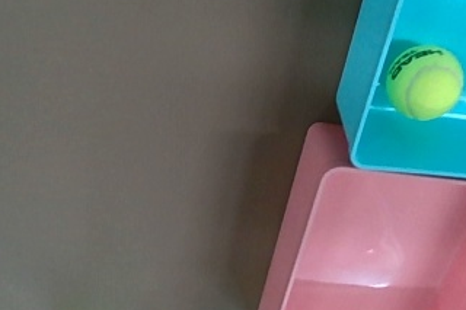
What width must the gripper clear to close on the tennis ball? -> 6.4 cm
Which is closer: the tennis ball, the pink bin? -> the tennis ball
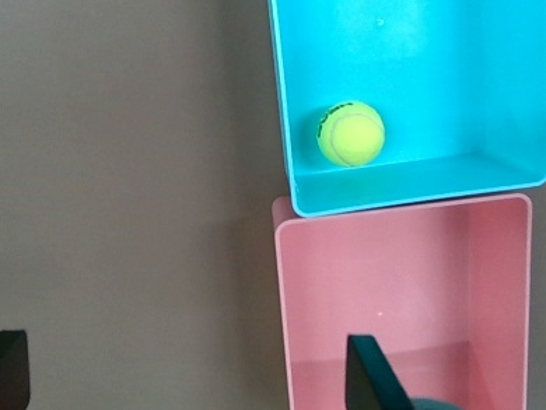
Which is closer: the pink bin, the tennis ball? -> the tennis ball
